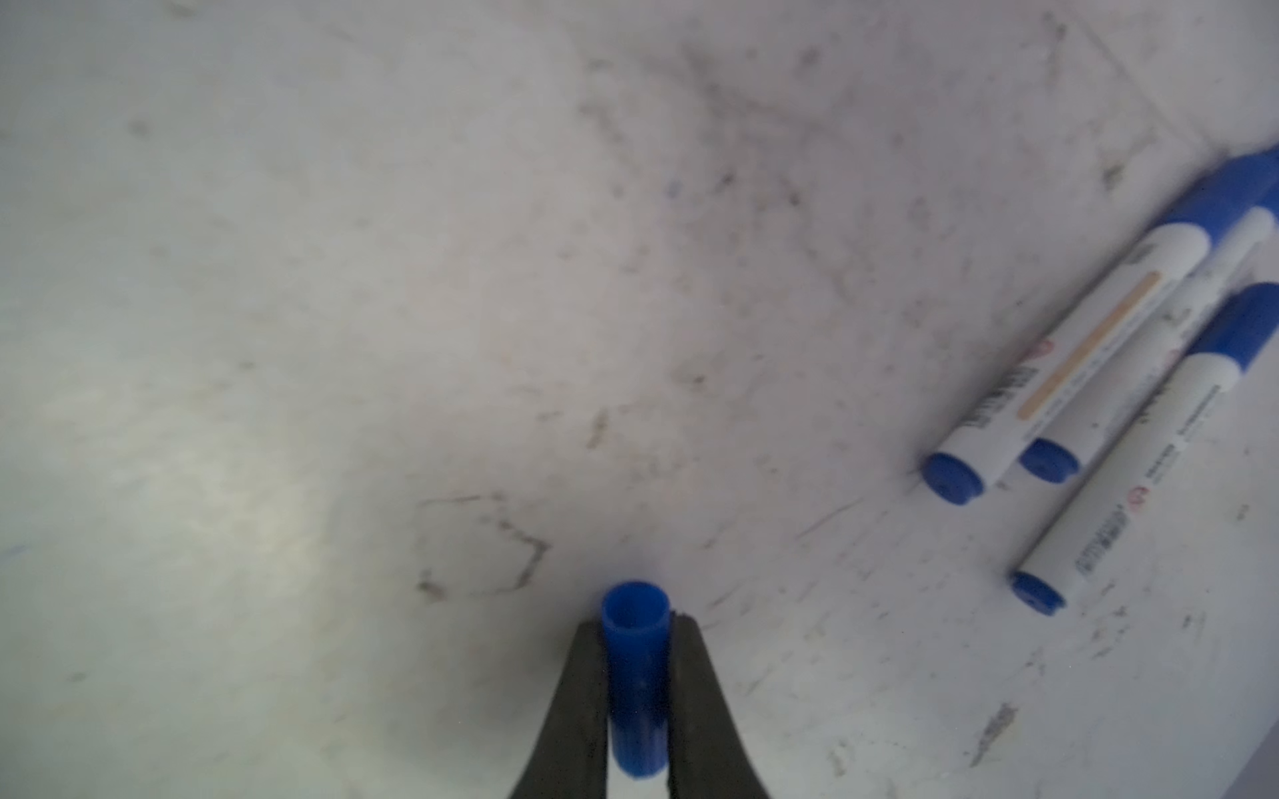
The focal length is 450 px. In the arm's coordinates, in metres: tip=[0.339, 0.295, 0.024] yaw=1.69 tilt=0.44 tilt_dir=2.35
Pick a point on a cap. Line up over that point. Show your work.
Cap: pixel (635, 691)
Where the gripper would land: (627, 643)
Gap right in the image: about -0.002 m
Gap up in the image: about -0.001 m
Image right, in the arm's axes = (cos(yaw), sin(yaw)) = (cos(1.69), sin(1.69)) = (-0.119, 0.993)
Image up, in the arm's axes = (-sin(yaw), cos(yaw)) = (-0.993, -0.119)
Move = gap right * image right + gap up * image up = -0.002 * (-0.119, 0.993) + (-0.001) * (-0.993, -0.119) = (0.001, -0.002) m
Target = tip + move = (0.339, 0.295) + (0.001, -0.002) = (0.340, 0.293) m
Length of the move = sqrt(0.001^2 + (-0.002)^2) = 0.002 m
Lined up before moving (within 0.02 m)? 0.002 < 0.02, so yes
